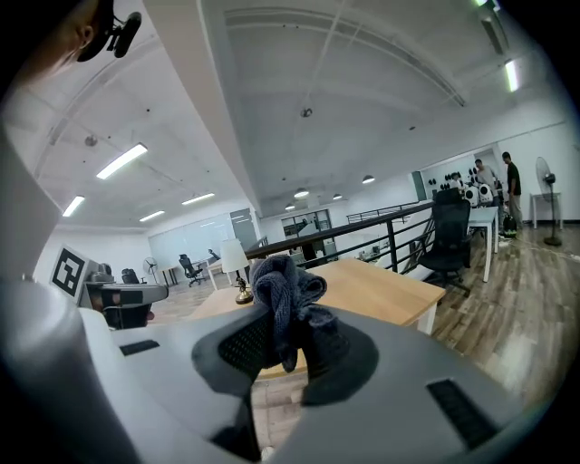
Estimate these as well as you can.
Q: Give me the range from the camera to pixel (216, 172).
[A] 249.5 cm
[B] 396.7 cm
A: B
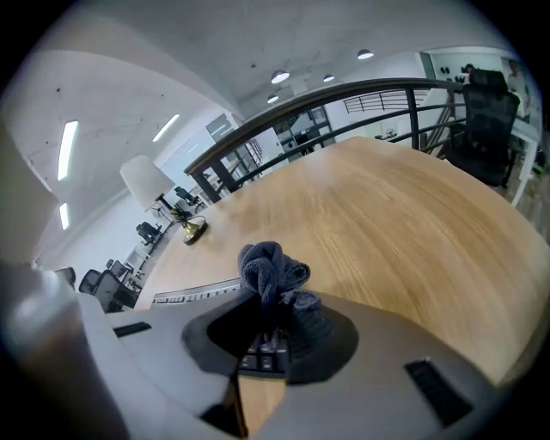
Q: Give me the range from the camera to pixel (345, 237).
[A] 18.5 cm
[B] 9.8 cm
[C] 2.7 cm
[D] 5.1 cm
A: A
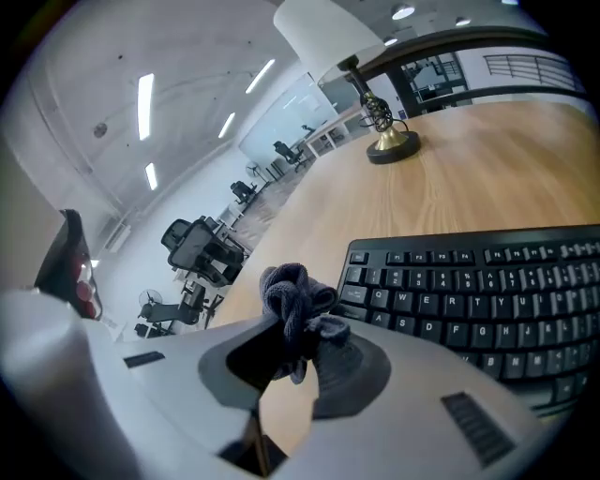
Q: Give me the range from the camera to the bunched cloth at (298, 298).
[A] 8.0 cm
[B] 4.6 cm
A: A
